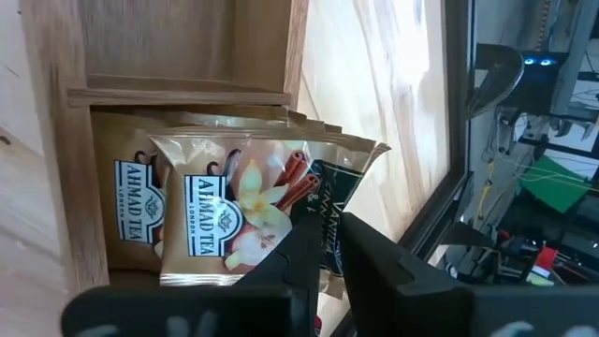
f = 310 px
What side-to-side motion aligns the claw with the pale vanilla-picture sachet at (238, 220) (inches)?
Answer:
left: 1.2 in
